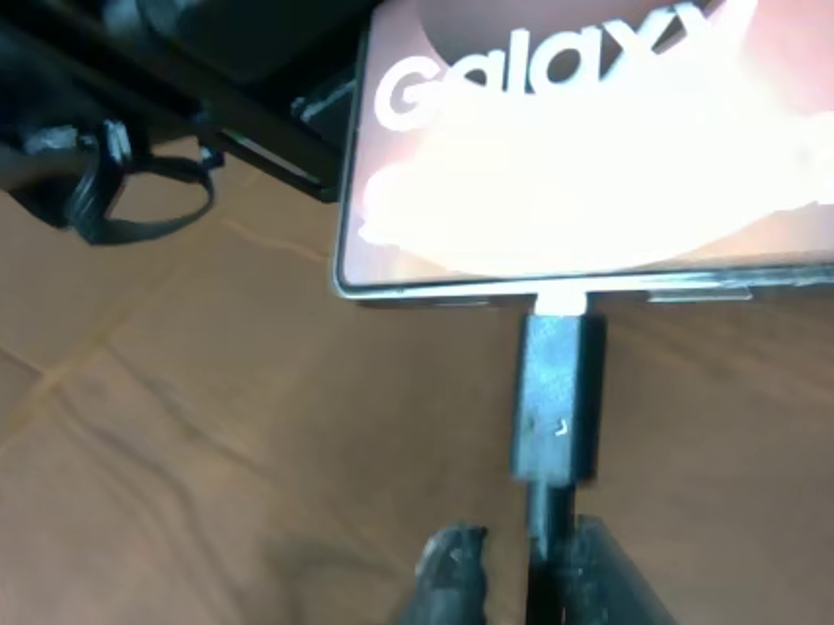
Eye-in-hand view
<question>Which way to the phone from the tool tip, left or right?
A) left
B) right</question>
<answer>B</answer>
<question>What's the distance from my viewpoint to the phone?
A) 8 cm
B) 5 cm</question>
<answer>A</answer>
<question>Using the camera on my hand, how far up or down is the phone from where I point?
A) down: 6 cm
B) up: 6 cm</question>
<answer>B</answer>
